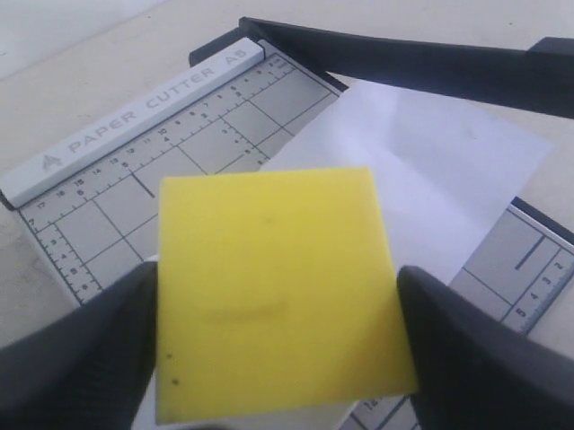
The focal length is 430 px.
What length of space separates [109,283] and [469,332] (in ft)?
0.518

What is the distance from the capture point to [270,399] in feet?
0.317

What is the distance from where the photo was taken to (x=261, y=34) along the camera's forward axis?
0.921ft

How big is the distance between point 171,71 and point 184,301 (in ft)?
0.859

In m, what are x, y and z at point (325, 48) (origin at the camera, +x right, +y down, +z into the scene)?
(0.022, -0.096, 0.248)

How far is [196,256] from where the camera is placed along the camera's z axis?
0.356ft

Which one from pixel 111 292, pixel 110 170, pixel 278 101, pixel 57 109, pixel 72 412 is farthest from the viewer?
pixel 57 109

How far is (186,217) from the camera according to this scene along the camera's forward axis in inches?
4.44

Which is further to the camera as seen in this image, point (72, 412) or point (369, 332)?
point (369, 332)

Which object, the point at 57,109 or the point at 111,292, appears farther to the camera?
the point at 57,109

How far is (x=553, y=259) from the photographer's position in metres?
0.194

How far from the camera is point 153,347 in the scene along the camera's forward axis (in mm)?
110

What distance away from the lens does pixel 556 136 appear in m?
0.280

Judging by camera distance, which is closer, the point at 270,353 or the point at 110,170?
the point at 270,353

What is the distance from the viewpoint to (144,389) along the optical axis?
106 mm

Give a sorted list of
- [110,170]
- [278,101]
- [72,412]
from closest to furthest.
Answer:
[72,412], [110,170], [278,101]

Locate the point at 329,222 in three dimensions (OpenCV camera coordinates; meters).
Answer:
(0.011, 0.002, 0.115)

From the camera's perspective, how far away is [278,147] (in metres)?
0.232

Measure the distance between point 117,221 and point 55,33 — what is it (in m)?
0.207

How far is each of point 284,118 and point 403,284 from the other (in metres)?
0.152

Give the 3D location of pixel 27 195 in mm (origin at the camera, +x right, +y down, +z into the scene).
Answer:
(-128, -10, 213)

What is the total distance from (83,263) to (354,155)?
0.139 meters

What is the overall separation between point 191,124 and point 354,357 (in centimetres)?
17.8
